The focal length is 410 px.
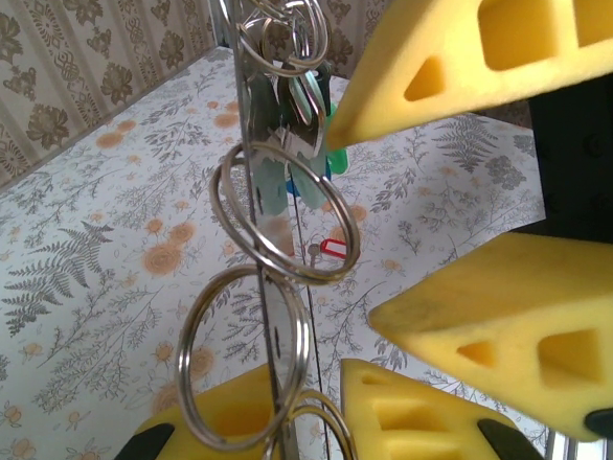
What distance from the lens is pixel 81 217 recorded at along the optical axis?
1.736ft

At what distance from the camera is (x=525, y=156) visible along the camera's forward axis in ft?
1.97

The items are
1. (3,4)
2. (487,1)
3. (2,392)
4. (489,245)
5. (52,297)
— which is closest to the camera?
(487,1)

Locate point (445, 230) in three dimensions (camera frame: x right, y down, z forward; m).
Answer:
(0.174, 0.001, 0.508)

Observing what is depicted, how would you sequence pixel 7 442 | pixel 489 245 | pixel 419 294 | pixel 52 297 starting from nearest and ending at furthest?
1. pixel 419 294
2. pixel 489 245
3. pixel 7 442
4. pixel 52 297

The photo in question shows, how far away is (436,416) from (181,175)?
56.4cm

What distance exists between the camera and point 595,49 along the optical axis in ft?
0.18

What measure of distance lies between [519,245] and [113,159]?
2.037 feet

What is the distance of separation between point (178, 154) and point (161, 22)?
30.6cm

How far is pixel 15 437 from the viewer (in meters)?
0.36

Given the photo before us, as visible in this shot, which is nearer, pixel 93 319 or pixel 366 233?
pixel 93 319

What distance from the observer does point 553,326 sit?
0.207ft

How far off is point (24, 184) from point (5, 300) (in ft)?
0.65

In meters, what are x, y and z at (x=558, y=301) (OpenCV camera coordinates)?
(0.041, 0.012, 0.064)

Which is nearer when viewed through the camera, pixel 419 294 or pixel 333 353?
pixel 419 294

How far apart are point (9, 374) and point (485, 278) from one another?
18.39 inches

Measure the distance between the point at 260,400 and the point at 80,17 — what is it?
0.72 metres

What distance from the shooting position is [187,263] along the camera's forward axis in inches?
18.89

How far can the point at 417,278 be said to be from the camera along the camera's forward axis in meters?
0.46

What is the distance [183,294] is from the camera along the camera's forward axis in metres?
0.45

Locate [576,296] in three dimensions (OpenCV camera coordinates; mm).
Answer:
(44, 11, 64)

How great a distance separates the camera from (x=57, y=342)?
417mm
